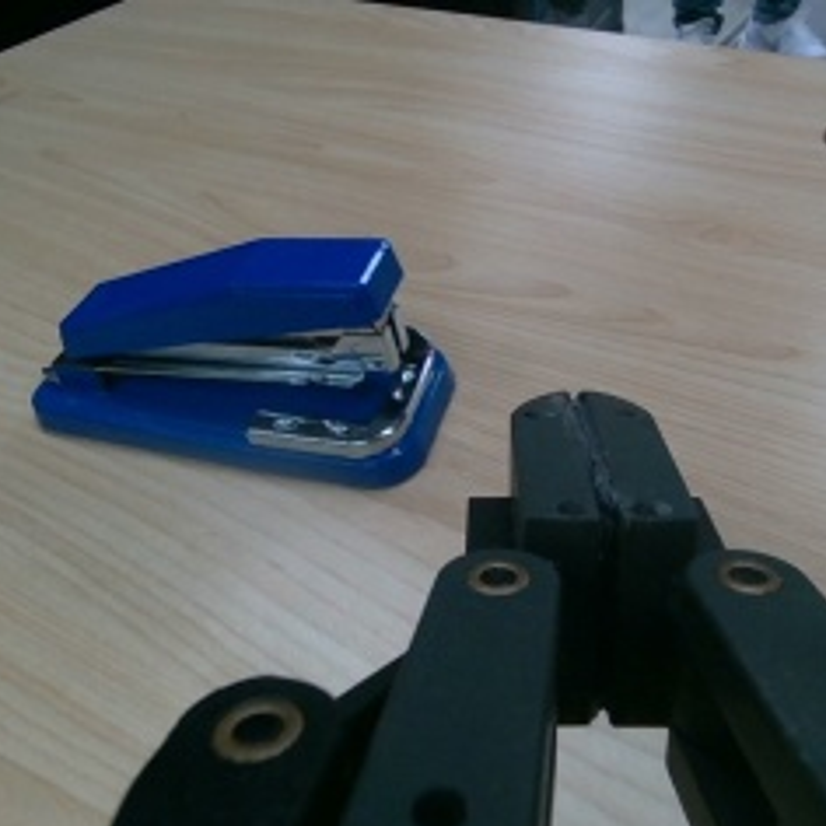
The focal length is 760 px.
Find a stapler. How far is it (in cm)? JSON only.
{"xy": [243, 358], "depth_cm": 23.5}
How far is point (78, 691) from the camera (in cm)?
18.8
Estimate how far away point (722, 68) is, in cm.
41.4
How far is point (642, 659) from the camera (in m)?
0.079
